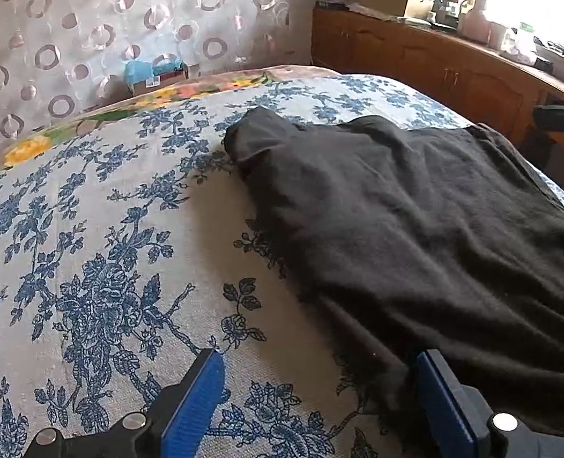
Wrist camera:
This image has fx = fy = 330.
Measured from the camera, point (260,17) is 1.63 metres away.
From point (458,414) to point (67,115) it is 1.98 metres.
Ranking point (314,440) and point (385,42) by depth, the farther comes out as point (385,42).
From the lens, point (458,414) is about 0.07 metres away.
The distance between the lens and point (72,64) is 1.32 metres.
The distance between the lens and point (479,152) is 0.22 metres.
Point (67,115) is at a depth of 1.47 metres.
